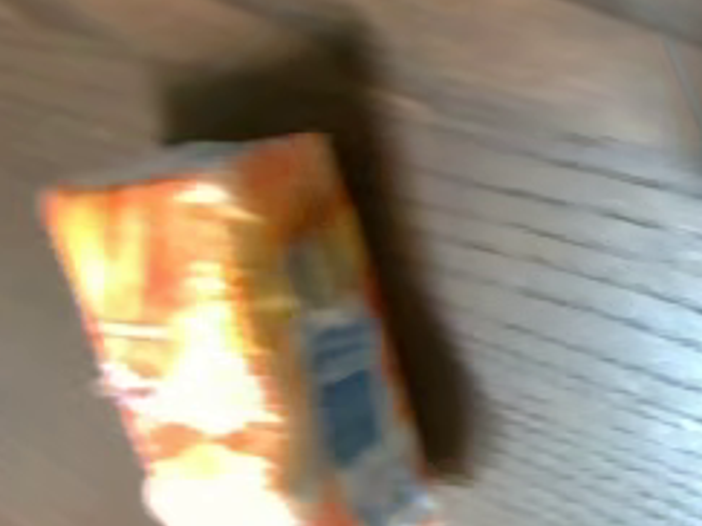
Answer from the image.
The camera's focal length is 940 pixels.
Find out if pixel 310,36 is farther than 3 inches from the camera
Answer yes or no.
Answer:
yes
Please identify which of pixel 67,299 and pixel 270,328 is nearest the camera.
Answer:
pixel 270,328
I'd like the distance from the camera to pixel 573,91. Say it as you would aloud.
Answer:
five inches
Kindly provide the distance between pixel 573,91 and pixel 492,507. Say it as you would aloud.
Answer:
three inches
